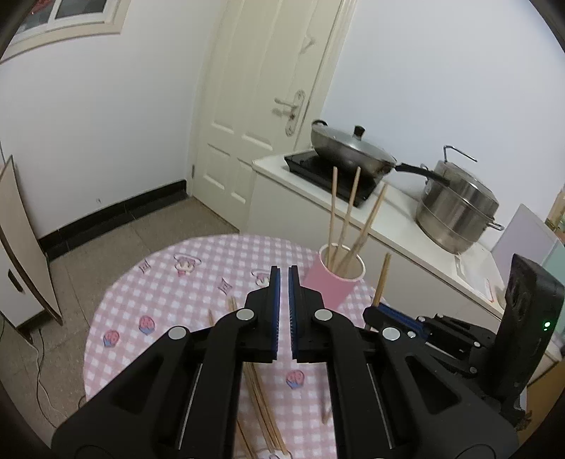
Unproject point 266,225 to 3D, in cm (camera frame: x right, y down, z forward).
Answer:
(-5.7, 2.4, 70.5)

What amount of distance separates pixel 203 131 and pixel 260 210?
106.7cm

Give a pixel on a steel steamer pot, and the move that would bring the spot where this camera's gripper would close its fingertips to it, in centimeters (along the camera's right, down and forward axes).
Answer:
[458,208], offset (50.5, -6.0, 35.4)

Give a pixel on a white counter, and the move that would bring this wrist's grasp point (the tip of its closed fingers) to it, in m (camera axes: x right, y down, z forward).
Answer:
(405, 226), offset (0.370, -0.008, 0.464)

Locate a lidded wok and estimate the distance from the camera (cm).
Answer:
[349, 148], 57.6 cm

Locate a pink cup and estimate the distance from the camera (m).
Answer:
(335, 282), 0.297 m

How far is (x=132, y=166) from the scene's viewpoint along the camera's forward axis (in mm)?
1230

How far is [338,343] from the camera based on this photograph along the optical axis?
0.203 feet

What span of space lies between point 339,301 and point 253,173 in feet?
1.544

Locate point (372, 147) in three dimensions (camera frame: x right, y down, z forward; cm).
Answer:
(32.5, -25.9, 73.5)

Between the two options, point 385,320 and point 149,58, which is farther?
point 149,58

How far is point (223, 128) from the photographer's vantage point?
1.317m

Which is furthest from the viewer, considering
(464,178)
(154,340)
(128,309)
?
(464,178)

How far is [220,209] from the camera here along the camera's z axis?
160.9 centimetres

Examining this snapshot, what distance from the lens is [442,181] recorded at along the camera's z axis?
464 mm

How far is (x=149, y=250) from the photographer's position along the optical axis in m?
1.167

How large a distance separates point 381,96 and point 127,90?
54.87 inches

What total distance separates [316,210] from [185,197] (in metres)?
1.457

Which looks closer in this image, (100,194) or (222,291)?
(222,291)

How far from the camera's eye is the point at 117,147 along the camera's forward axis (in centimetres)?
105.5

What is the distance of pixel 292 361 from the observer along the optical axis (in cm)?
27.1
